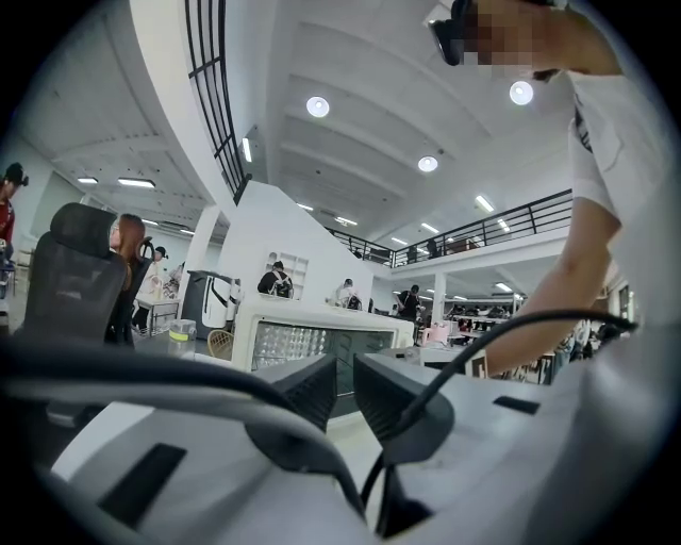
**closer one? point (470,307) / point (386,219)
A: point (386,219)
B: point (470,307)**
B

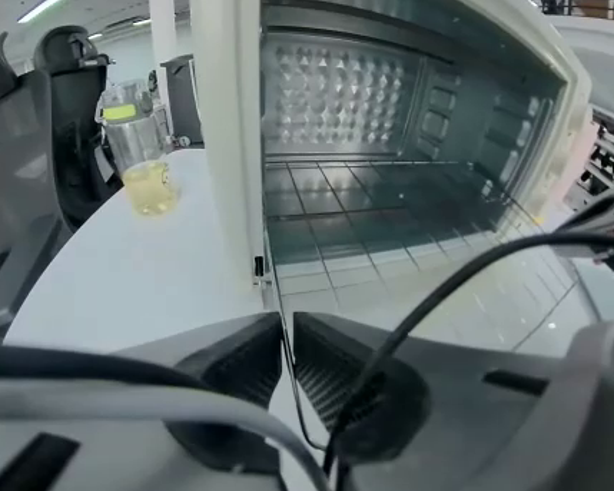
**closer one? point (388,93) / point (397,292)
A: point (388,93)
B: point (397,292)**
B

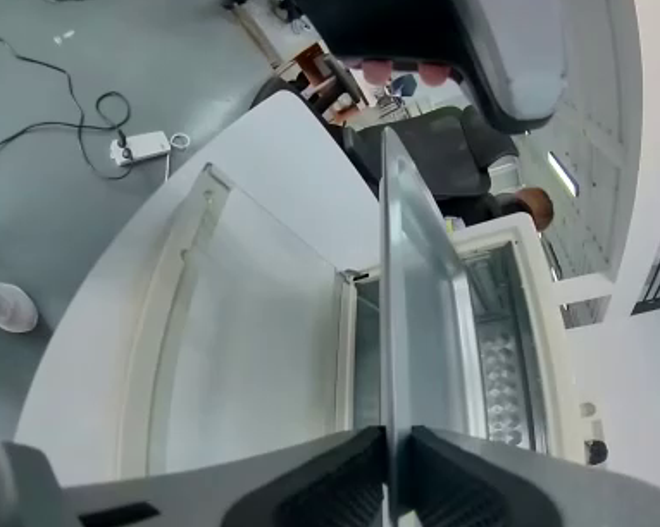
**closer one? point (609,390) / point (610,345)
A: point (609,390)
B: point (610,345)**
A

